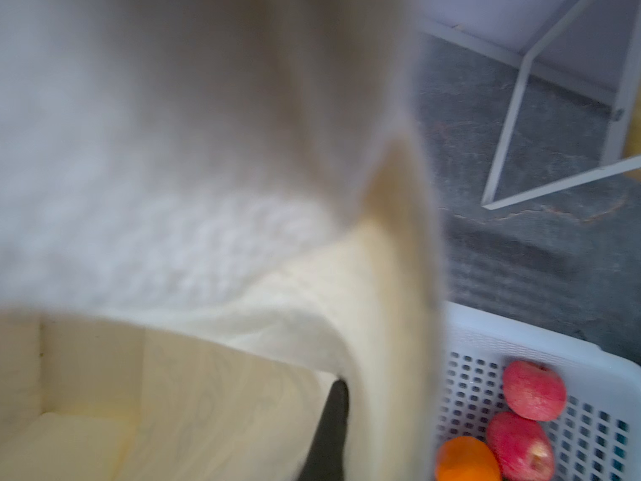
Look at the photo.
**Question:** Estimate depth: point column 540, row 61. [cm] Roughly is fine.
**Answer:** 34 cm

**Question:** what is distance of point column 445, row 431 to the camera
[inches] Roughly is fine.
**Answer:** 12 in

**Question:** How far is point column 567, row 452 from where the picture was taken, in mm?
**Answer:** 261 mm

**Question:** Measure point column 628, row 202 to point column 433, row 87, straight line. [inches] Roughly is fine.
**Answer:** 11 in

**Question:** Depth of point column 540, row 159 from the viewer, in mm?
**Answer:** 334 mm

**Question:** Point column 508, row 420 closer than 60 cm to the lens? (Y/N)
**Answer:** Y

